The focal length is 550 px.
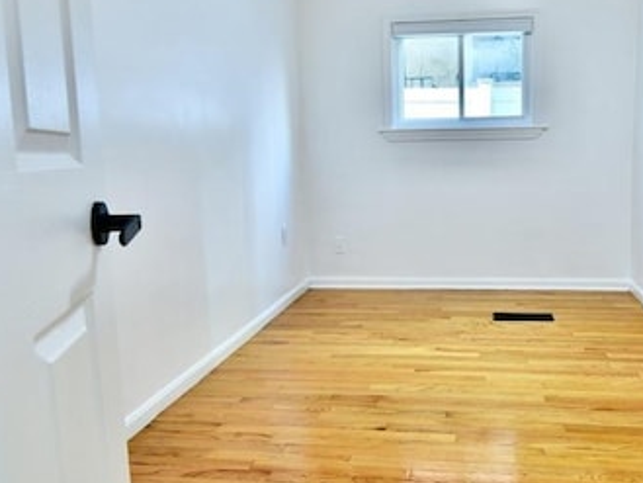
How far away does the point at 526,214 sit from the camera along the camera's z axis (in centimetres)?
360

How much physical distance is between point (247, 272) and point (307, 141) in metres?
1.29

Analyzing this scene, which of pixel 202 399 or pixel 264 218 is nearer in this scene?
pixel 202 399

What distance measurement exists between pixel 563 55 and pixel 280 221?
214cm

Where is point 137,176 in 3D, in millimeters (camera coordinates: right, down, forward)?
(-627, -230, 2077)

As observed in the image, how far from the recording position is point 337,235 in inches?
158

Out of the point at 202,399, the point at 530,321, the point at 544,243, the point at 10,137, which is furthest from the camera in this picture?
the point at 544,243

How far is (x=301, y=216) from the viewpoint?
3.94 metres

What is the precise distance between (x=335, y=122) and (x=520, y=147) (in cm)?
130

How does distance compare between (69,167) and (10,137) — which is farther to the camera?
(69,167)

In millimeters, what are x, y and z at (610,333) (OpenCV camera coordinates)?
(1550, 493, 2723)

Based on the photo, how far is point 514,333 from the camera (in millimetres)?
2840

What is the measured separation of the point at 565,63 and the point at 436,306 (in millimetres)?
1811

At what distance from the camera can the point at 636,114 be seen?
10.8 feet

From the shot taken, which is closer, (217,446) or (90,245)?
(90,245)

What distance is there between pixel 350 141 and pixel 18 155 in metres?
3.32

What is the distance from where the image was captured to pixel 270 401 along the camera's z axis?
7.47ft

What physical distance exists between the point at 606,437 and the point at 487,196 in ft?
7.11

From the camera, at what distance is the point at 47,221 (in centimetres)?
70

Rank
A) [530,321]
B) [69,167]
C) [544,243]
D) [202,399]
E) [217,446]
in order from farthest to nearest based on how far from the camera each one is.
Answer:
[544,243] > [530,321] > [202,399] > [217,446] > [69,167]

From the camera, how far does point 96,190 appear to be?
2.75 feet

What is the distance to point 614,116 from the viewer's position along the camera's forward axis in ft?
11.0

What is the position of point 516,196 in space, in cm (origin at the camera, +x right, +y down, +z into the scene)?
(136, -31, 361)
